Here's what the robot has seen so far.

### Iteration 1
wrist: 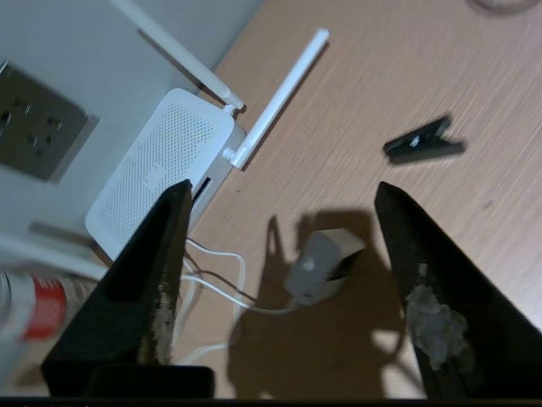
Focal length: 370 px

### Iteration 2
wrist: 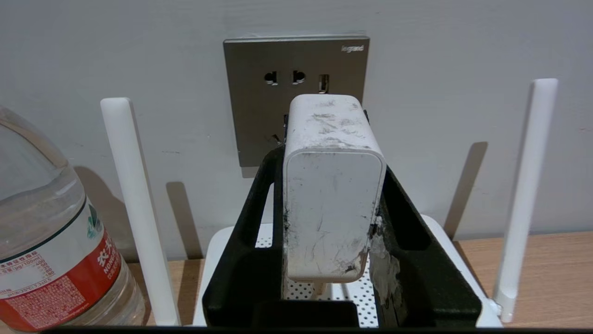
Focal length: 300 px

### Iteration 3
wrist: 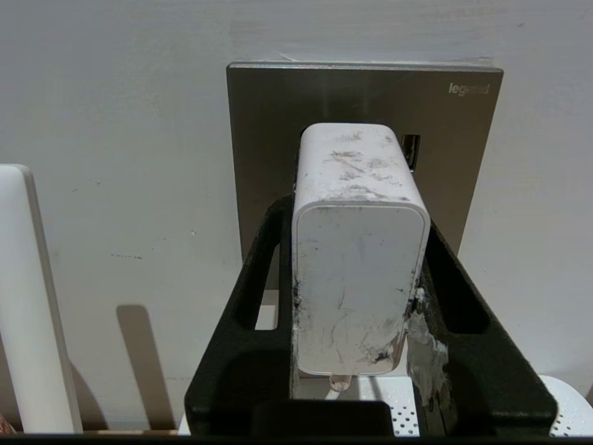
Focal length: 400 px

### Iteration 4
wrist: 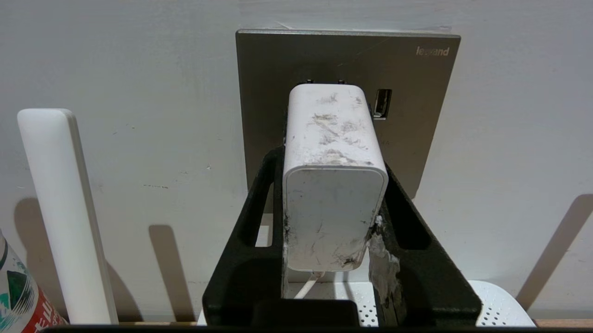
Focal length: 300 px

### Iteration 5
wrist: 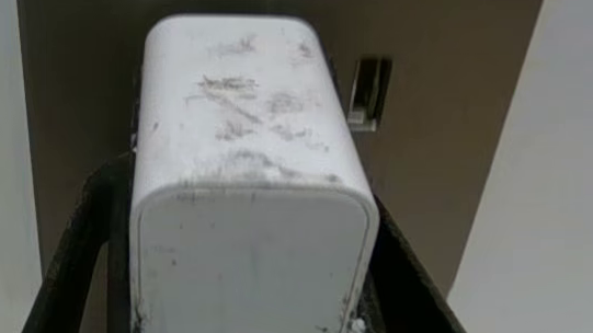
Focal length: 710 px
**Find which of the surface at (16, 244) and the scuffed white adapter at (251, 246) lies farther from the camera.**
That would be the surface at (16, 244).

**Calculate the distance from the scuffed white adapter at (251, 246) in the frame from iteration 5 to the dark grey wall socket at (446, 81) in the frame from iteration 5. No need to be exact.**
They're about 6cm apart.

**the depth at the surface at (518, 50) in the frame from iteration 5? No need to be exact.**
About 14cm from the camera.

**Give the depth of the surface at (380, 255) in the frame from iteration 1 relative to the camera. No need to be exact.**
I'd estimate 33cm.

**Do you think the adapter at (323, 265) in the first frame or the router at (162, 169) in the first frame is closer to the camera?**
The adapter is in front.

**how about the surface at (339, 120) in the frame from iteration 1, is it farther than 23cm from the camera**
Yep

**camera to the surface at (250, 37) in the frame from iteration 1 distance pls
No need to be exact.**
That's 49cm.

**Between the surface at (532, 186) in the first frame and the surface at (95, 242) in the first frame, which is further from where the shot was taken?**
The surface at (95, 242) in the first frame is further away.

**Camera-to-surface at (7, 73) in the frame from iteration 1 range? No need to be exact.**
It's roughly 32cm from the lens.

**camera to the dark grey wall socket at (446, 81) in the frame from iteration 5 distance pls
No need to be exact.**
Looks like 14cm.

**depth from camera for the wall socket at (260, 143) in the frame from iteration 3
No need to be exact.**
It's roughly 14cm from the lens.

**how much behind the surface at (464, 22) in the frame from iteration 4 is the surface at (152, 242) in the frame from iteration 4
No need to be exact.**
It's 5cm deeper.

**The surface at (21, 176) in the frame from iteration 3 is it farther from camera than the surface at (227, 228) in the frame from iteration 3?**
Nope

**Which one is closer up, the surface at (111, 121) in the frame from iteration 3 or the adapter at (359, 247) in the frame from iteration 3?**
The adapter at (359, 247) in the frame from iteration 3, I think.

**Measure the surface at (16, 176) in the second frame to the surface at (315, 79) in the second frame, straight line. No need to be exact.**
About 16cm.

